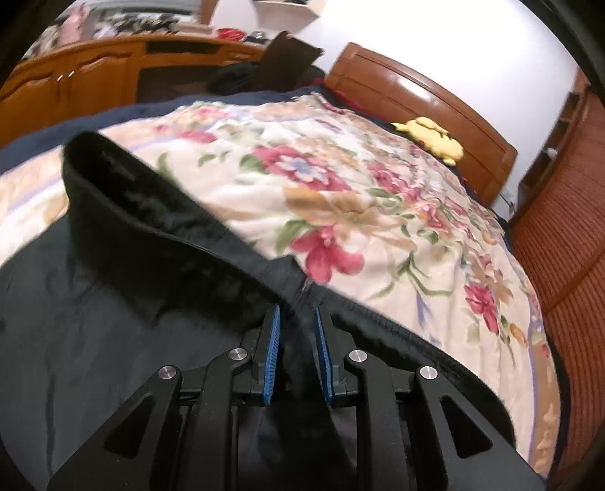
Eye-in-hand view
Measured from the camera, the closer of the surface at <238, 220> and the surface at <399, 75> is the surface at <238, 220>.
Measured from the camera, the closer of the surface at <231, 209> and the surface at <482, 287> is the surface at <231, 209>.
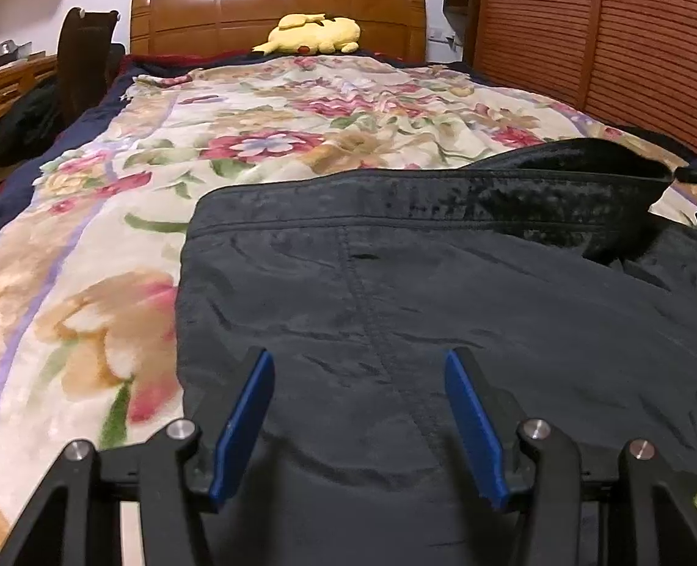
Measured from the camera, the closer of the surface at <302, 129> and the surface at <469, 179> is the surface at <469, 179>.
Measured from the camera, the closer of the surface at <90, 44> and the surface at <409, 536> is the surface at <409, 536>.
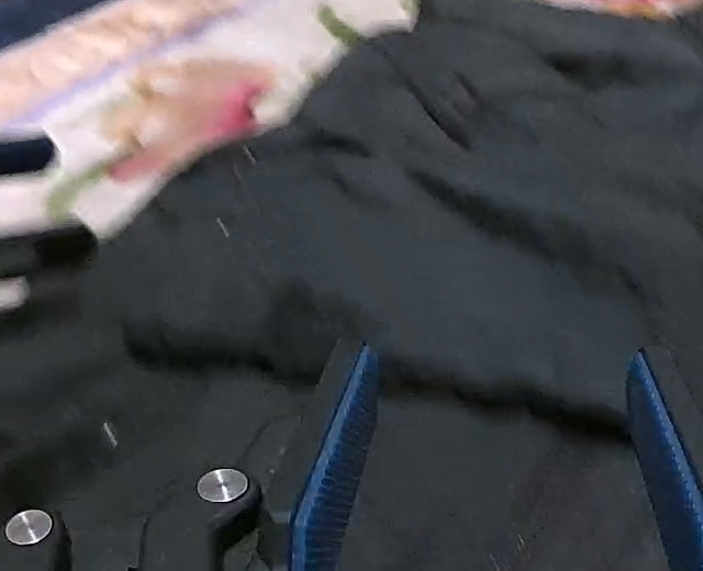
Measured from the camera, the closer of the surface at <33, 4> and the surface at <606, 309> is the surface at <606, 309>.
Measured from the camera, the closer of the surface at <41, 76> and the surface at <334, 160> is the surface at <334, 160>.
